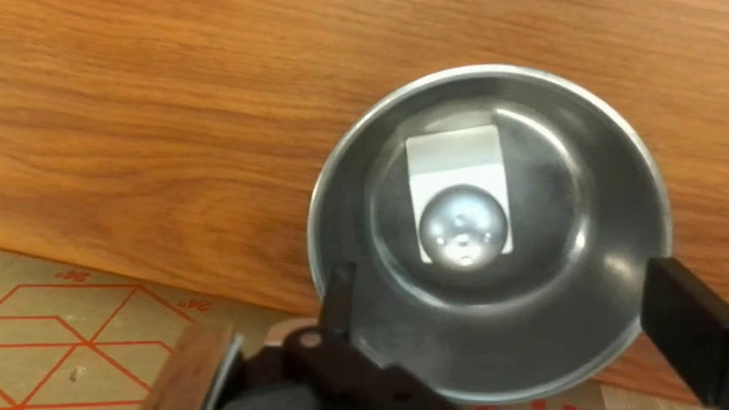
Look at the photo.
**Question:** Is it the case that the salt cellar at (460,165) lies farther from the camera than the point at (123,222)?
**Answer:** No.

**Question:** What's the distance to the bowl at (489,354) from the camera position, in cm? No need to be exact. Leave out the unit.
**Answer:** 21

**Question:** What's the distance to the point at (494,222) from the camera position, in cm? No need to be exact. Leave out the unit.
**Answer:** 22

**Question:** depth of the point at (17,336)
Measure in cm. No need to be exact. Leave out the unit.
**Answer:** 28

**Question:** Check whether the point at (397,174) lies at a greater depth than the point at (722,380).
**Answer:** Yes.

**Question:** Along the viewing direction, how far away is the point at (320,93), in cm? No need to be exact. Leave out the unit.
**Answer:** 24

